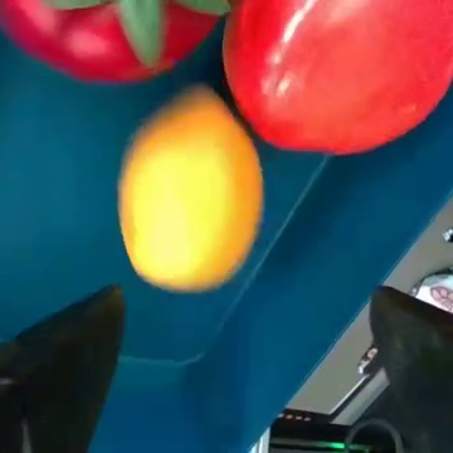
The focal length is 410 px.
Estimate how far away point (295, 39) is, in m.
0.126
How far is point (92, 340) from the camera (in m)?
0.082
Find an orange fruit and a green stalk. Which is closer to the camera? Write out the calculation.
Orange fruit: pixel (191, 203), depth ≈ 15.7 cm
Green stalk: pixel (145, 28), depth ≈ 11.1 cm
Depths: 11.1 < 15.7
Answer: green stalk
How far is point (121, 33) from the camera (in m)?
0.113
